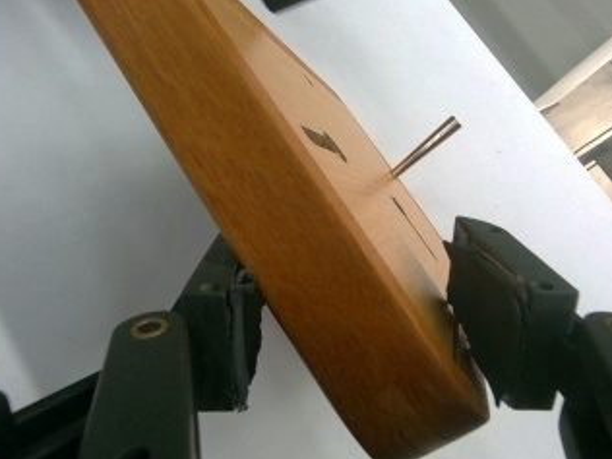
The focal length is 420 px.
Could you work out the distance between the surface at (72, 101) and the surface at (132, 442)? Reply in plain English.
Roughly 17.3 centimetres.
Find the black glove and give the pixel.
I don't see the black glove anywhere in the frame.
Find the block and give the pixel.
(301, 208)
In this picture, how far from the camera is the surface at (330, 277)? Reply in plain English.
The depth is 7.0 centimetres.
